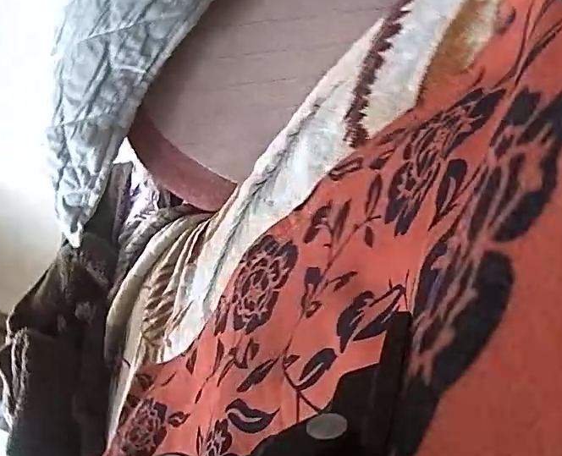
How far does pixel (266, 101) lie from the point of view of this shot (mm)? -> The depth is 568 millimeters.
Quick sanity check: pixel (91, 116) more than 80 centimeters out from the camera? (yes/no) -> no
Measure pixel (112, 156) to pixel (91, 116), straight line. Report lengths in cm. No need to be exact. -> Estimated: 6 centimeters.
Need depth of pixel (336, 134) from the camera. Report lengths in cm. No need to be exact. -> It's roughly 39 centimeters from the lens.
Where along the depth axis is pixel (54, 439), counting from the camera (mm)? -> 659 millimeters or so.
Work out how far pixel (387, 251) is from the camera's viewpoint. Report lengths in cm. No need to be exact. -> 22 centimeters, roughly.
